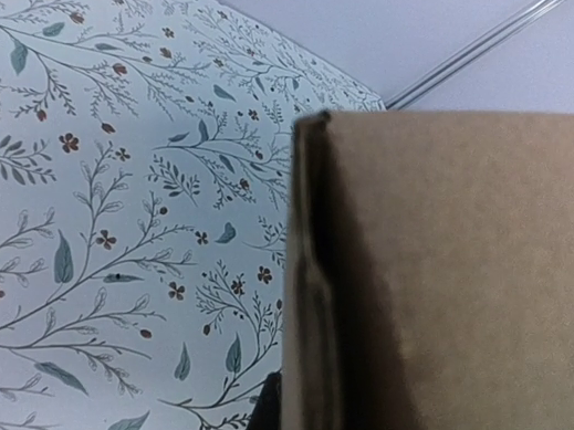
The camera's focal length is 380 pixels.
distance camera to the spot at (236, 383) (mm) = 261
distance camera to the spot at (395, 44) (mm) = 715
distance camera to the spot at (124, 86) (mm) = 306
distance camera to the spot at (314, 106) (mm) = 568
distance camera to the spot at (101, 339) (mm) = 206
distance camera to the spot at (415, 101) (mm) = 881
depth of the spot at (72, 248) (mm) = 217
